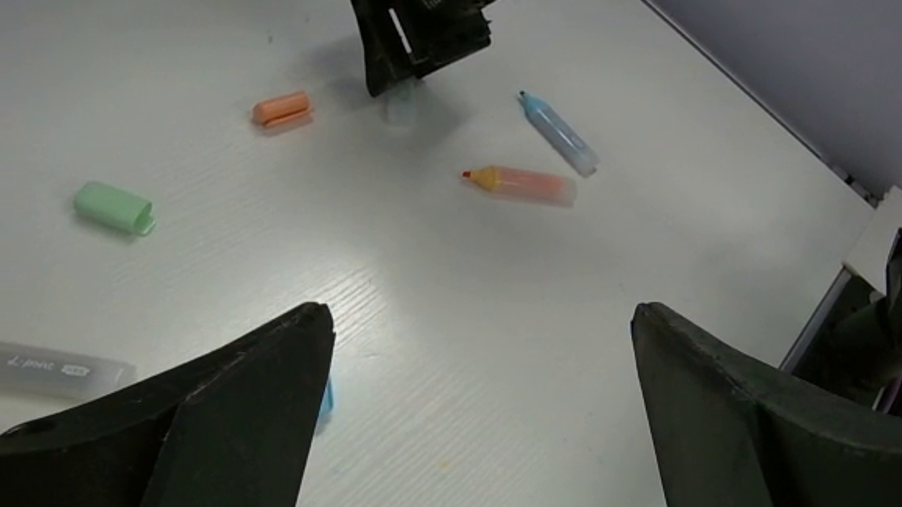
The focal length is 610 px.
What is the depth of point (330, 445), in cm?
37.1
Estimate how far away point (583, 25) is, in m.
0.703
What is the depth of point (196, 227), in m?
0.414
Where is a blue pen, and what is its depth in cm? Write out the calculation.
Pixel: (547, 121)
Opposite edges: (519, 94), (594, 169)
Apparent span = sqrt((594 - 519)^2 + (169 - 94)^2) = 106 px
Real span ≈ 10.4 cm
Distance = focal length * real span / apparent span = 610 * 10.4 / 106 = 59.8 cm
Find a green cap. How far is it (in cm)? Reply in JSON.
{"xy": [105, 205], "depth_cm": 38.5}
